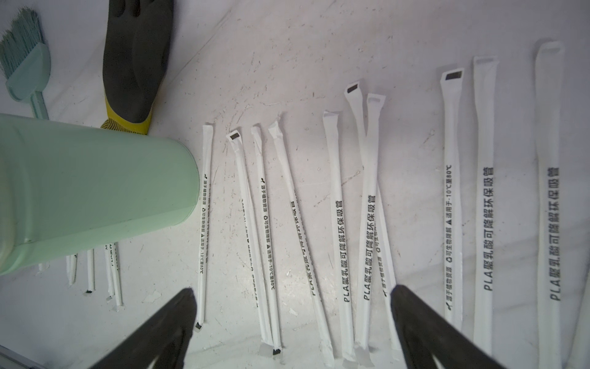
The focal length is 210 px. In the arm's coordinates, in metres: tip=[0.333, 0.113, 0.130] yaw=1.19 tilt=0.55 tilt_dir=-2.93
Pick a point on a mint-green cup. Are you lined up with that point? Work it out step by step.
Mint-green cup: pixel (93, 186)
Going straight down, the gripper lands at: (330, 235)
Gap right in the picture ≈ -0.159 m
Gap up in the picture ≈ 0.044 m
Picture right, in the arm's axes = (cos(yaw), sin(yaw)) = (cos(1.19), sin(1.19)) = (0.372, 0.928)
Picture up, in the arm's axes = (-sin(yaw), cos(yaw)) = (-0.928, 0.372)
Move = gap right × picture right + gap up × picture up = -0.159 × (0.372, 0.928) + 0.044 × (-0.928, 0.372) = (-0.100, -0.131) m
New position = tip + move = (0.333, 0.113) + (-0.100, -0.131) = (0.233, -0.018) m
Length of the move = √((-0.100)² + (-0.131)²) = 0.165 m
Lined up (within 0.02 m)? 0.165 ≥ 0.02, so no
